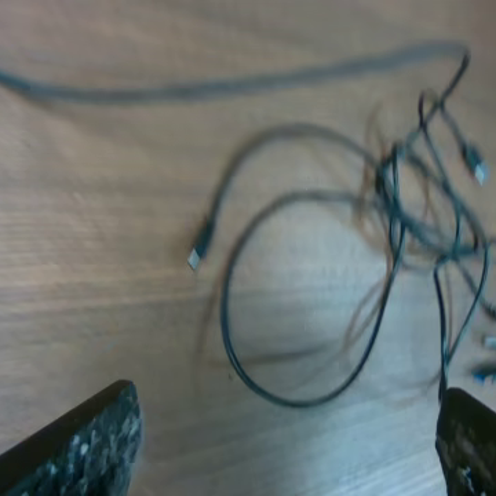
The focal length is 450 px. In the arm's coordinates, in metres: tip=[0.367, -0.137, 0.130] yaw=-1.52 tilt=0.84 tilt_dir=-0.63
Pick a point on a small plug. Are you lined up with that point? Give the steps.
Small plug: at (474, 160)
Where the gripper would land, going straight down: (123, 359)
Error right in the picture ≈ 0.291 m
Error up in the picture ≈ 0.160 m
Picture right, in the arm's axes = (cos(yaw), sin(yaw)) = (cos(-1.52), sin(-1.52)) = (0.051, -0.999)
Picture up, in the arm's axes = (-sin(yaw), cos(yaw)) = (0.999, 0.051)
Move = error right · picture right + error up · picture up = 0.291 · (0.051, -0.999) + 0.160 · (0.999, 0.051) = (0.175, -0.283) m
Goal = tip + move = (0.367, -0.137) + (0.175, -0.283) = (0.542, -0.420) m
Distance to move = √(0.175² + (-0.283)²) = 0.333 m
Lined up (within 0.02 m)? 0.333 ≥ 0.02, so no
